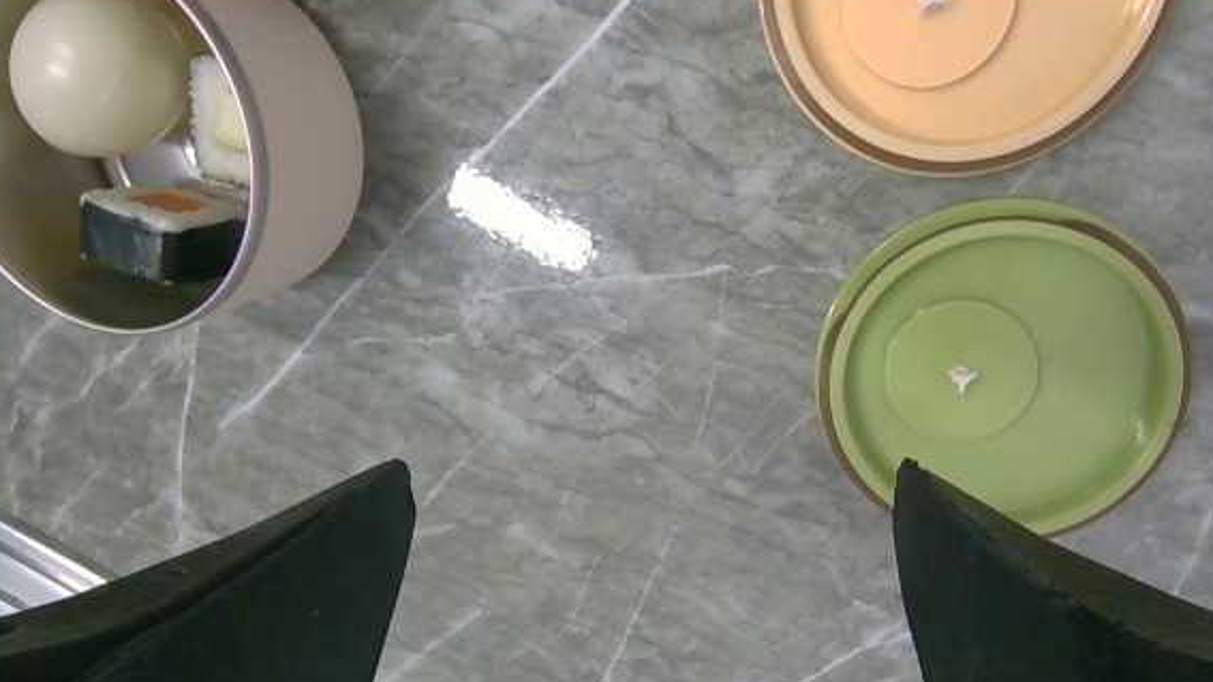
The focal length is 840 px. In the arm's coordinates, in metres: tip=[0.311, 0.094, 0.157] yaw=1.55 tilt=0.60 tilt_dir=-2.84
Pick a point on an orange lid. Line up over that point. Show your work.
Orange lid: pixel (972, 11)
Going straight down, the gripper lands at: (757, 304)
Offset right in the image ≈ 0.060 m
Offset up in the image ≈ 0.089 m
Image right, in the arm's axes = (cos(yaw), sin(yaw)) = (cos(1.55), sin(1.55)) = (0.021, 1.000)
Image up, in the arm's axes = (-sin(yaw), cos(yaw)) = (-1.000, 0.021)
Move = offset right · image right + offset up · image up = 0.060 · (0.021, 1.000) + 0.089 · (-1.000, 0.021) = (-0.088, 0.062) m
Goal = tip + move = (0.311, 0.094) + (-0.088, 0.062) = (0.223, 0.156) m
Length of the move = √((-0.088)² + 0.062²) = 0.108 m
Lined up before moving (within 0.02 m)? 0.108 ≥ 0.02, so no
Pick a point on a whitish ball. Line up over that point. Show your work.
Whitish ball: pixel (95, 69)
Going straight down, the gripper lands at: (757, 304)
Offset right in the image ≈ -0.201 m
Offset up in the image ≈ 0.076 m
Image right, in the arm's axes = (cos(yaw), sin(yaw)) = (cos(1.55), sin(1.55)) = (0.021, 1.000)
Image up, in the arm's axes = (-sin(yaw), cos(yaw)) = (-1.000, 0.021)
Move = offset right · image right + offset up · image up = -0.201 · (0.021, 1.000) + 0.076 · (-1.000, 0.021) = (-0.080, -0.199) m
Goal = tip + move = (0.311, 0.094) + (-0.080, -0.199) = (0.231, -0.105) m
Length of the move = √((-0.080)² + (-0.199)²) = 0.214 m
Lined up before moving (within 0.02 m)? 0.214 ≥ 0.02, so no
